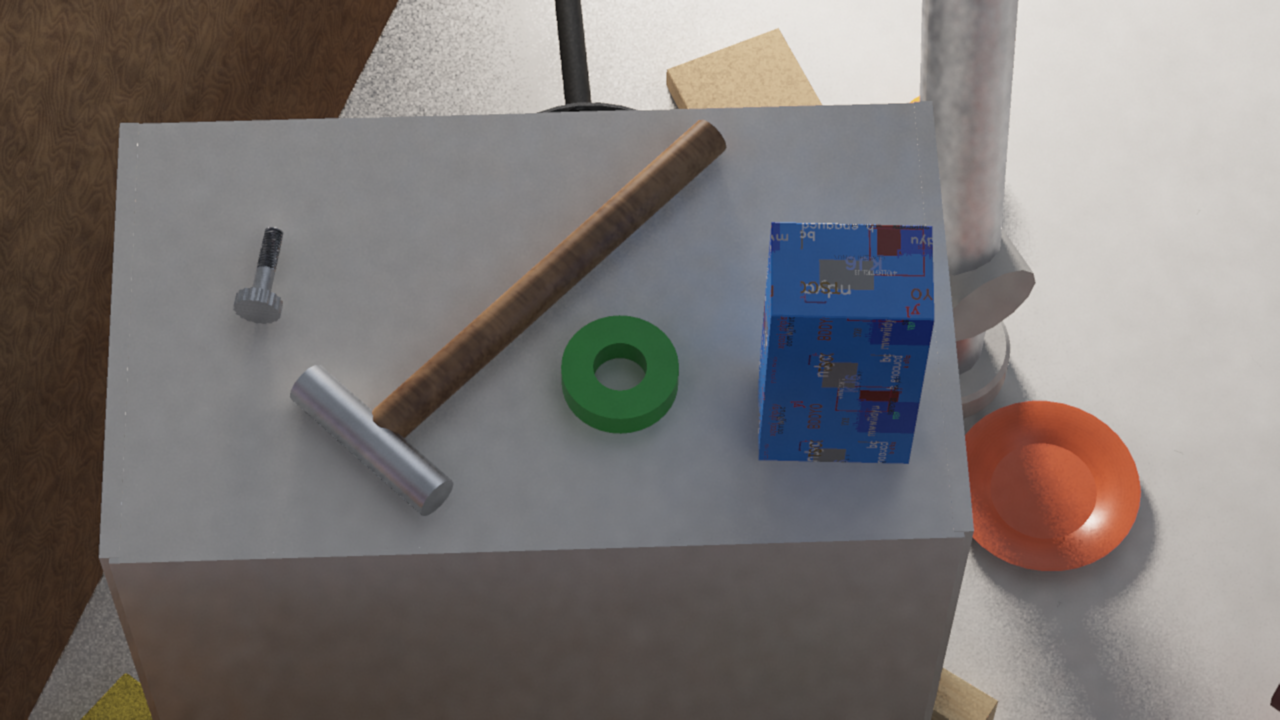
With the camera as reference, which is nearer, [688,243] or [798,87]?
[688,243]

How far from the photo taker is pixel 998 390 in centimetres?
256.1

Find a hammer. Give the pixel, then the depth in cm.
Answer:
[493,330], 189.9 cm

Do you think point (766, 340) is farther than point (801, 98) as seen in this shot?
No

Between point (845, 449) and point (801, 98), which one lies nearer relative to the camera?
point (845, 449)

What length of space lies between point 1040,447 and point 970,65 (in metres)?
0.503

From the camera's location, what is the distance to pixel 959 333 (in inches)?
95.94

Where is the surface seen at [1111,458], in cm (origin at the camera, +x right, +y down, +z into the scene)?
(37.3, 7.8, 253.2)

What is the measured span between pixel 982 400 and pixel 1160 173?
0.280 m

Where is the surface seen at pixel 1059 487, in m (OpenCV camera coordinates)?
(0.331, 0.101, 2.528)

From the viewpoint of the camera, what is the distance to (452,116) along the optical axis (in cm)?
200.0

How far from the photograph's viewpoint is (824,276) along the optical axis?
5.728 ft

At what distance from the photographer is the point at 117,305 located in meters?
1.933

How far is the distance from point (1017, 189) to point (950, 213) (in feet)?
1.198

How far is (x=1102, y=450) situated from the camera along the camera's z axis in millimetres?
2536

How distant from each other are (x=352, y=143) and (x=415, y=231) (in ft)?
0.249

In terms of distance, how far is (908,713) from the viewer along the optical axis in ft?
6.880

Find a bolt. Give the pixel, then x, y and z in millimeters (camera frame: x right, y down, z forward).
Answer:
[260,294], at (-226, -39, 1905)

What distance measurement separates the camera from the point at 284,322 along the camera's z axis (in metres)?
1.929
